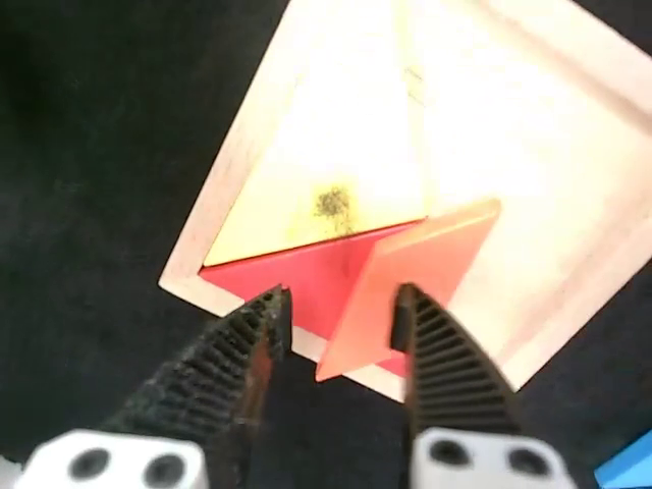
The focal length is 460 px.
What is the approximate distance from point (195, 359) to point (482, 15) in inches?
4.26

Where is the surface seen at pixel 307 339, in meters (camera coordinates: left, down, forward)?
(0.005, 0.035, 0.159)

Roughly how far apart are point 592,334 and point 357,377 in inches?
3.20

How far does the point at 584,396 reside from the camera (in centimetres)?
16.9

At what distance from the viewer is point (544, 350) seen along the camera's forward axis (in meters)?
0.16

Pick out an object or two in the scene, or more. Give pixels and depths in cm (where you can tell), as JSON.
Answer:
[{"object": "yellow triangle", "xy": [336, 172], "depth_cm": 13.4}, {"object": "square wooden tray", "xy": [571, 152], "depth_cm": 13.2}, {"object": "red triangle", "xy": [290, 280]}]

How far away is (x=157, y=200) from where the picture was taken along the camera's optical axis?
0.14 m

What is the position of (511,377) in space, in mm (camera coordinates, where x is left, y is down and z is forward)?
(-67, 49, 162)

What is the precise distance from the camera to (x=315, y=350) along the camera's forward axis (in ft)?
0.53

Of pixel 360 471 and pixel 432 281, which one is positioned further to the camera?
pixel 360 471

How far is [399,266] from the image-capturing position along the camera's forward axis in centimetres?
14.0

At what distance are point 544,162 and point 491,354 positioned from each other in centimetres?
6.8

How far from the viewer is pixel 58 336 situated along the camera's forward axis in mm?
166

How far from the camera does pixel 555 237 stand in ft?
0.47

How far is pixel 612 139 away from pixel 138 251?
0.481ft

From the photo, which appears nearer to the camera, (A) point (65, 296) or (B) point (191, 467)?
(B) point (191, 467)

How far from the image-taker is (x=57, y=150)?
0.454 feet

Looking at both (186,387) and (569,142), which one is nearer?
(186,387)
